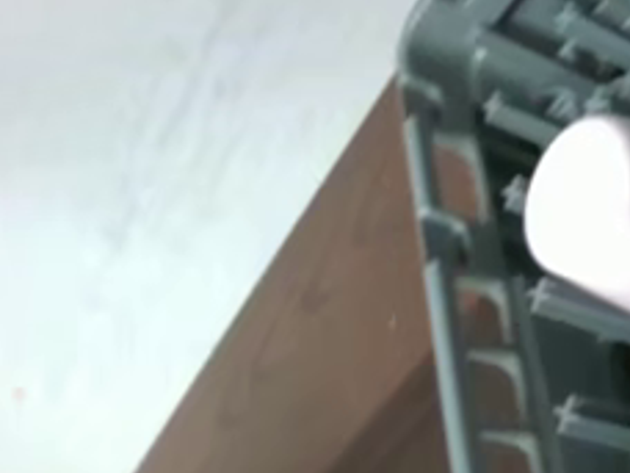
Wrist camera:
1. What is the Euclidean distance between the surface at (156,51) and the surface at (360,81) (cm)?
Estimated: 15.7 cm.
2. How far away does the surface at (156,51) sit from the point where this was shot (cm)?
It's roughly 72.2 cm from the lens.
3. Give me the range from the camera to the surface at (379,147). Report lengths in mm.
724 mm, roughly.
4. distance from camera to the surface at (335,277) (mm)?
It's 734 mm away.
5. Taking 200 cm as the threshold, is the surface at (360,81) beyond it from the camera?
No
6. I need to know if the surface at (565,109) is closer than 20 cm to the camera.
No
